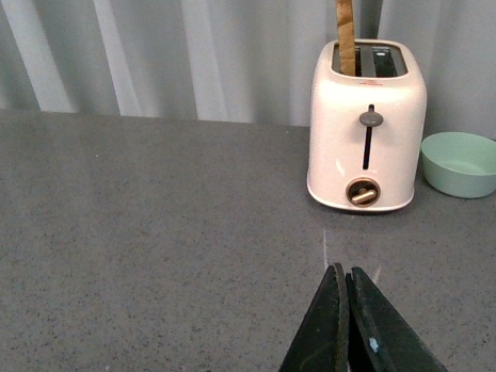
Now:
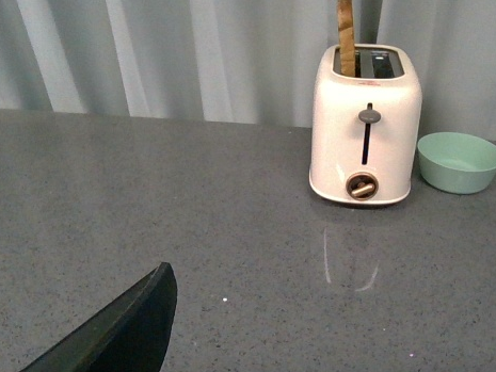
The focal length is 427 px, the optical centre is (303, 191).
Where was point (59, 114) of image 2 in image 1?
[46, 113]
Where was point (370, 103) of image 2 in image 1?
[372, 105]
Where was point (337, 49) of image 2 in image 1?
[336, 45]
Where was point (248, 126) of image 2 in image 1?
[243, 125]
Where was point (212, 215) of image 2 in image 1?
[205, 223]
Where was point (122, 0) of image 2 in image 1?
out of view
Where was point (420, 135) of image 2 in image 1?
[424, 136]
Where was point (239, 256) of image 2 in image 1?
[232, 268]
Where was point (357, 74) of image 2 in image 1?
[358, 72]
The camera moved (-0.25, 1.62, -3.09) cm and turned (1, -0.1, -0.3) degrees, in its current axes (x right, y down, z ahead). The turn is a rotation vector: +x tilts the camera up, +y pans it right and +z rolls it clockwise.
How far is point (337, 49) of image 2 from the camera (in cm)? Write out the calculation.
Same point in image 1: (336, 45)
Lens distortion: small
Corrected for the turn = (336, 45) rotated by (-1, 0.1, 0.3) degrees = (337, 53)
Parallax in y = 53 − 49 = 4 px, too small to triangulate
Estimated depth ≈ 61.8 cm
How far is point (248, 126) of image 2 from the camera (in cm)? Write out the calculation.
Same point in image 1: (243, 125)
Lens distortion: small
Corrected for the turn = (243, 125) rotated by (-1, 0.1, 0.3) degrees = (244, 132)
Parallax in y = 132 − 126 = 6 px, too small to triangulate
Estimated depth ≈ 79.8 cm
